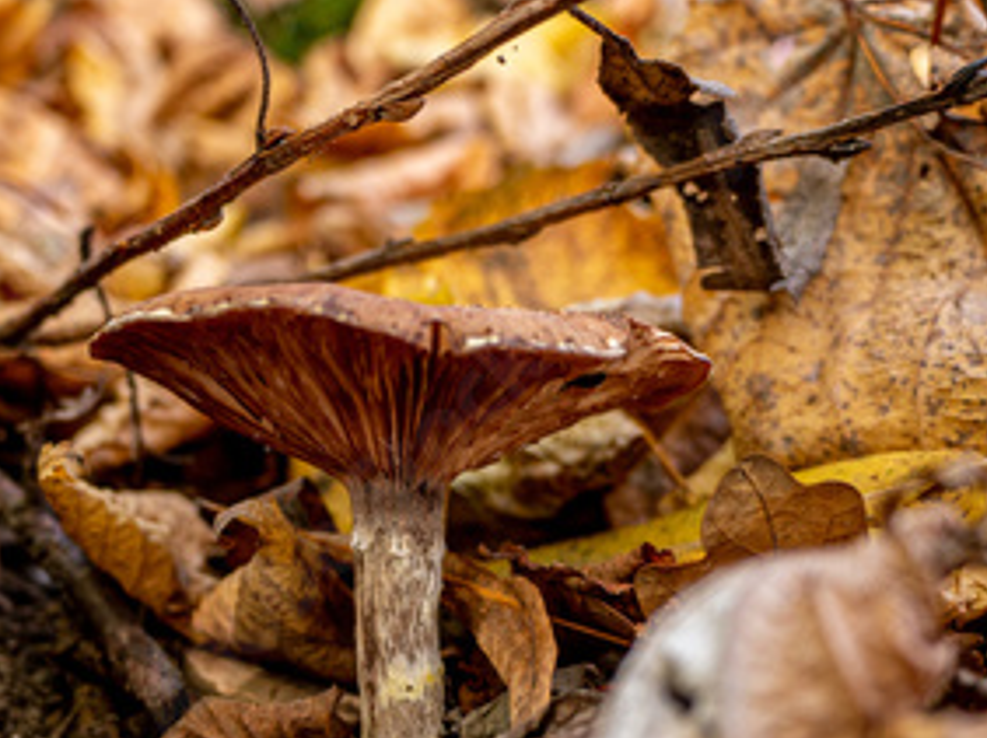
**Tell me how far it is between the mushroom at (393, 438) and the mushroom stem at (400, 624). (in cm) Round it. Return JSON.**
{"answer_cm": 2}

